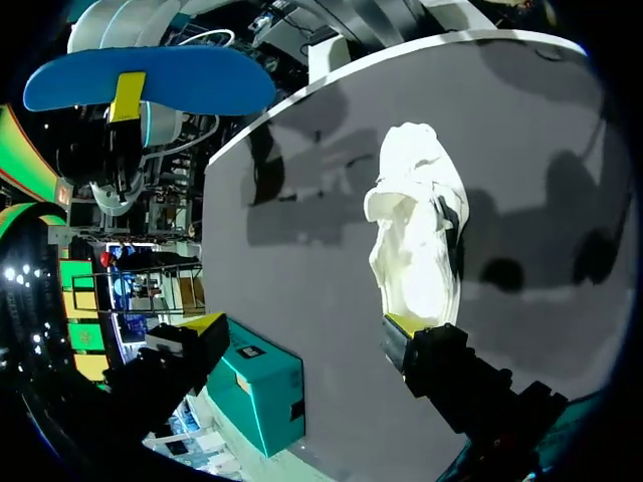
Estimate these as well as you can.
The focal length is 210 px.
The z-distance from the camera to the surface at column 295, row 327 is 43.6 cm.
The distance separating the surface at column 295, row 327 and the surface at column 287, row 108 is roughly 53.2 cm.
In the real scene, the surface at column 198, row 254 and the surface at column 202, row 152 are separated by 147.6 cm, point to point.
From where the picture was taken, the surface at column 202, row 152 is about 232.4 cm away.
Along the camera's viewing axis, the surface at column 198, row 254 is 283.2 cm out.
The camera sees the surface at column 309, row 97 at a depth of 42.0 cm.
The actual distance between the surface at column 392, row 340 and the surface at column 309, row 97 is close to 50.9 cm.
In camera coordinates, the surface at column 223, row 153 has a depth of 72.7 cm.
